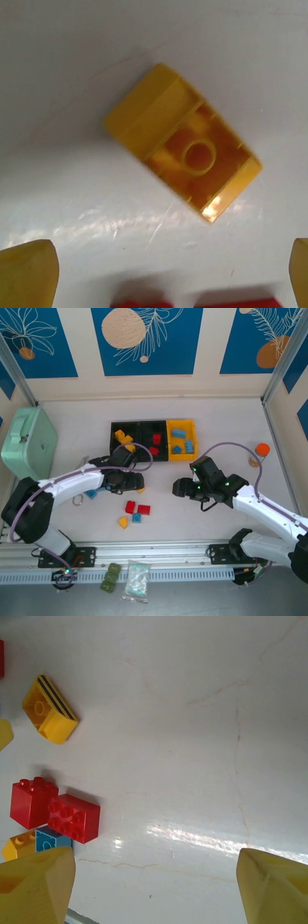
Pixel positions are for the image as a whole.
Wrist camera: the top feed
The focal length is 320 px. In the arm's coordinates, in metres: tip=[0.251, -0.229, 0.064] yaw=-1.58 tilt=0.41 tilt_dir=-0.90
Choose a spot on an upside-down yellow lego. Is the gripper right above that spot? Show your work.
Upside-down yellow lego: pixel (182, 145)
Where the gripper would land: (137, 198)
Offset right in the image: about 0.012 m
Offset up in the image: about 0.026 m
Image right, in the arm's axes = (cos(yaw), sin(yaw)) = (cos(-1.58), sin(-1.58)) = (-0.009, -1.000)
Image up, in the arm's axes = (-sin(yaw), cos(yaw)) = (1.000, -0.009)
Move = offset right * image right + offset up * image up = 0.012 * (-0.009, -1.000) + 0.026 * (1.000, -0.009) = (0.026, -0.012) m
Target = tip + move = (0.251, -0.229) + (0.026, -0.012) = (0.277, -0.241) m
Length of the move = sqrt(0.026^2 + (-0.012)^2) = 0.029 m
Lined up (within 0.02 m)? 0.029 >= 0.02, so no
